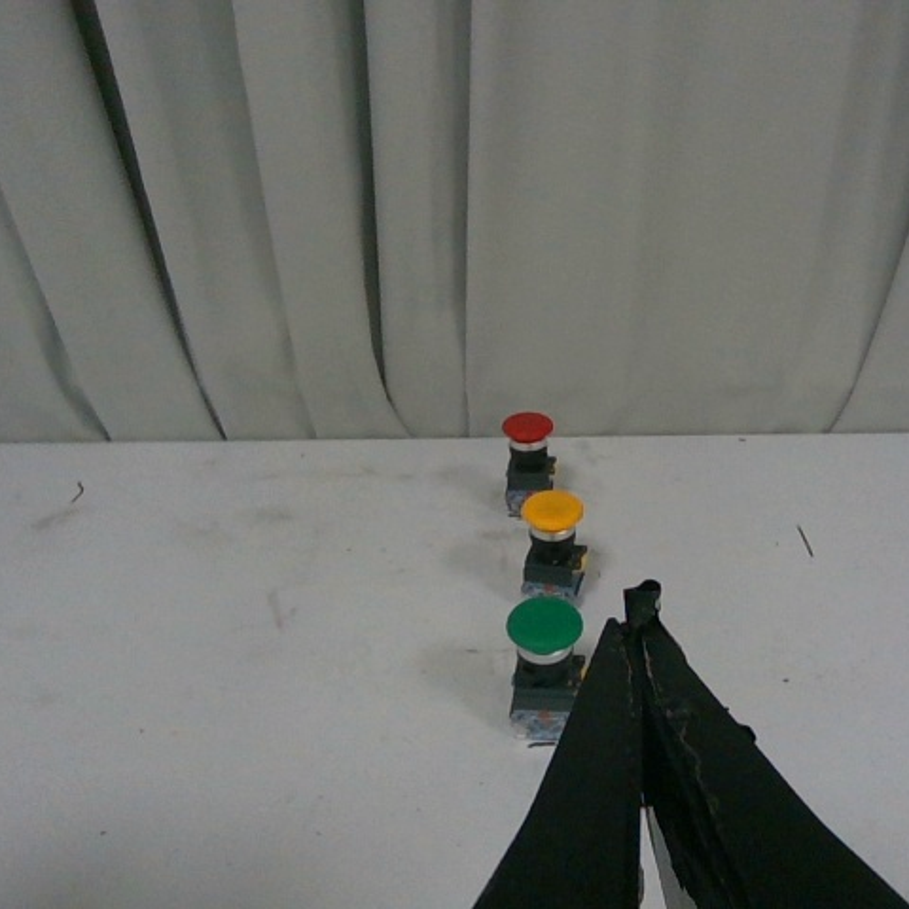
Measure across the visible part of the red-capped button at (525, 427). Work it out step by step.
Real size ≈ 3.6 cm
Opposite edges: (502, 427), (552, 427)
Size in pixels = 552 − 502 = 50 px
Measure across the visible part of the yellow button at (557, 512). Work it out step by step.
Real size ≈ 3.7 cm
Opposite edges: (521, 512), (582, 512)
Size in pixels = 582 − 521 = 61 px
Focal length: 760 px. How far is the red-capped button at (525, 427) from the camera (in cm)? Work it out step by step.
Depth = focal length × real size ÷ size in pixels = 760 × 3.6 ÷ 50 = 54.7 cm
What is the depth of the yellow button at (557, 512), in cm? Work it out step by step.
Depth = focal length × real size ÷ size in pixels = 760 × 3.7 ÷ 61 = 46.1 cm
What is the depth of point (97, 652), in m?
0.47
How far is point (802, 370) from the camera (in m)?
0.65
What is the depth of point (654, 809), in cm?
8.5
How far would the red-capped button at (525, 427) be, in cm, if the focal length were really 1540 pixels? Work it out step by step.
Depth = focal length × real size ÷ size in pixels = 1540 × 3.6 ÷ 50 = 110.9 cm
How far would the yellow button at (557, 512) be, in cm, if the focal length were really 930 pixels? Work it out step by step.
Depth = focal length × real size ÷ size in pixels = 930 × 3.7 ÷ 61 = 56.4 cm
